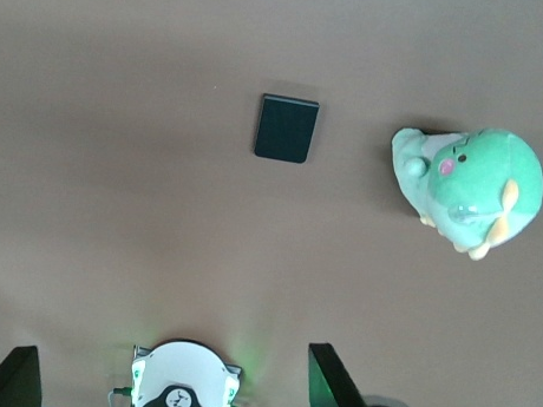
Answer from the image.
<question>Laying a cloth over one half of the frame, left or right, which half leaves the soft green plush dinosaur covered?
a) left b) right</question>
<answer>b</answer>
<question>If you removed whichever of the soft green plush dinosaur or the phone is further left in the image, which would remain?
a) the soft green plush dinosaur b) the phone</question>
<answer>a</answer>
